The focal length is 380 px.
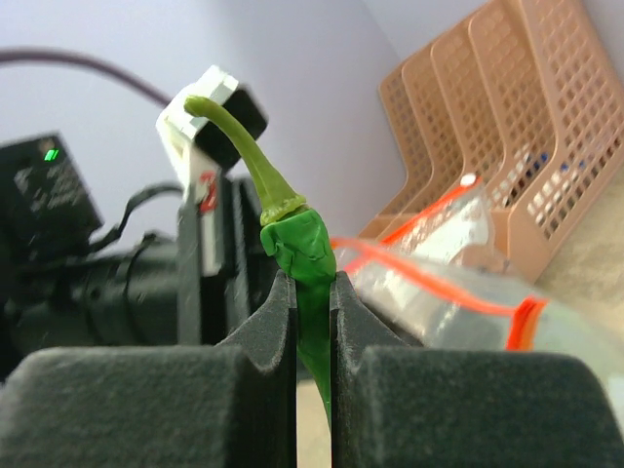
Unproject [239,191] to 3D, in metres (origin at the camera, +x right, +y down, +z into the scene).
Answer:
(-0.038, -0.023, 0.185)

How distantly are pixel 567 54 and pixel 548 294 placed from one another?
303mm

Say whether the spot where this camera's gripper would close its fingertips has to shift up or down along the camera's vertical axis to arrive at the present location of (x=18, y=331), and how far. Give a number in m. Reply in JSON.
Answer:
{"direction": "down", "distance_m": 0.032}

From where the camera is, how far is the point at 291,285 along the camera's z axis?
0.127 metres

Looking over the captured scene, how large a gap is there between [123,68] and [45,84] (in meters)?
0.108

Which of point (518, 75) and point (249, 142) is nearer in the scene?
point (249, 142)

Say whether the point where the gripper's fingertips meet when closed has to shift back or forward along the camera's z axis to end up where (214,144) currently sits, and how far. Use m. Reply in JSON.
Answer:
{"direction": "forward", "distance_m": 0.052}

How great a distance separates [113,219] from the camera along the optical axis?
57.6 cm

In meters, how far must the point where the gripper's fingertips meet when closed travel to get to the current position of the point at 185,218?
0.069

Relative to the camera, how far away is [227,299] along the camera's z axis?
17.2 cm

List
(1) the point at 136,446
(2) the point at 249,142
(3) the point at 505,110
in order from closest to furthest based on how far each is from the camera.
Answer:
(1) the point at 136,446, (2) the point at 249,142, (3) the point at 505,110

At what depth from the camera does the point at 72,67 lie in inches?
21.83

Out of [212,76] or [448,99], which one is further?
[448,99]

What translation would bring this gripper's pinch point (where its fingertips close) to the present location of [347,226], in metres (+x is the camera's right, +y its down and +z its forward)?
(0.057, -0.040, 0.584)

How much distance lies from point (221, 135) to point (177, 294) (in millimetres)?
86

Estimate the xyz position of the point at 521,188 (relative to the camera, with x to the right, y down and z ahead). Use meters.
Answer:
(0.296, -0.074, 0.555)

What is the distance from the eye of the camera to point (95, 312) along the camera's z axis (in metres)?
0.186

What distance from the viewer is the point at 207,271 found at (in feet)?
0.552

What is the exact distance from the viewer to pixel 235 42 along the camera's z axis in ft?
2.124

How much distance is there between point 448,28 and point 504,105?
0.660 feet

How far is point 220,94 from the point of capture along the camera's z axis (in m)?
0.194

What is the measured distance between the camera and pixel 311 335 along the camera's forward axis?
12.7 cm

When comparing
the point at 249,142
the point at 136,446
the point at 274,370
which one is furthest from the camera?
the point at 249,142

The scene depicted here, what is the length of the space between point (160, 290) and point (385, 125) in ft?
2.183

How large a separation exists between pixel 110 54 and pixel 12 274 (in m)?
0.516

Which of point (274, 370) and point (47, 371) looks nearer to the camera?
point (47, 371)

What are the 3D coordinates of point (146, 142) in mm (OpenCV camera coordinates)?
(-269, -151, 596)
